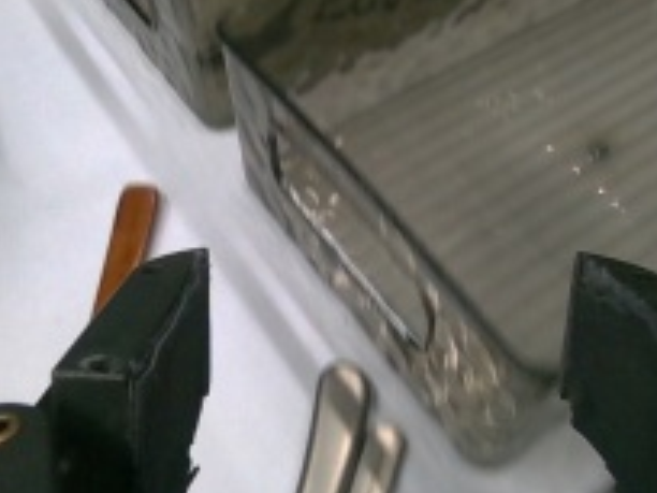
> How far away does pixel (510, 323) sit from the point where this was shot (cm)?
24.8 cm
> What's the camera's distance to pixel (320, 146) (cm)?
19.7 cm
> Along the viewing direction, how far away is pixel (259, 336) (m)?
0.246 m
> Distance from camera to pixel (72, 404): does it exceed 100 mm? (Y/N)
N
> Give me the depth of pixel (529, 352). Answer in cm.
24.1 cm
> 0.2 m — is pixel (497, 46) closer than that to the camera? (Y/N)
N
